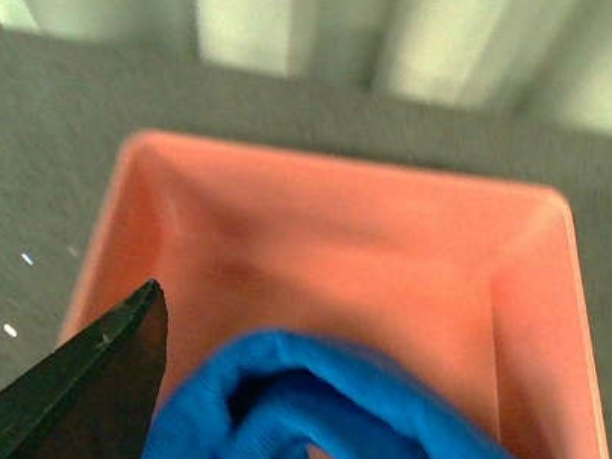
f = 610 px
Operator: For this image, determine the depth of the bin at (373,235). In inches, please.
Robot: 15.6 inches
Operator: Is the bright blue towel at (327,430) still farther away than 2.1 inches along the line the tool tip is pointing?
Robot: Yes
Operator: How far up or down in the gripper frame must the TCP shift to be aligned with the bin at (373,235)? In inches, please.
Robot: Down by 6.6 inches
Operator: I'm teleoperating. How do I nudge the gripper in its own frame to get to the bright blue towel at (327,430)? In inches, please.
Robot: Left by 0.8 inches, down by 6.5 inches and forward by 3.8 inches
